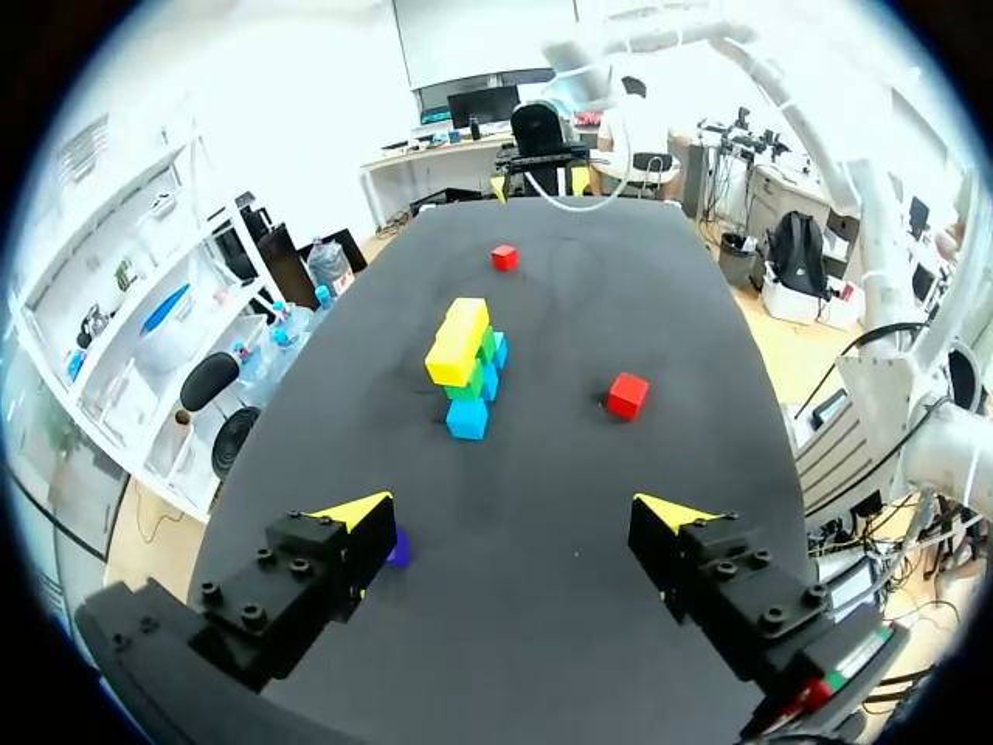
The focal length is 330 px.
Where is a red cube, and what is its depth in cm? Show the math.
Position in the image: (629, 391)
Edge pixels: (617, 415), (636, 378)
Size in the image = √((636 - 617)² + (415 - 378)²) = 42 px
Real size ≈ 4.1 cm
Depth = focal length · real size / size in the image = 330 · 4.1 / 42 = 32.2 cm
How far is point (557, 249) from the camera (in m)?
0.547
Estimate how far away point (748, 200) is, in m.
1.467
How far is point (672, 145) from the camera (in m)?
1.956
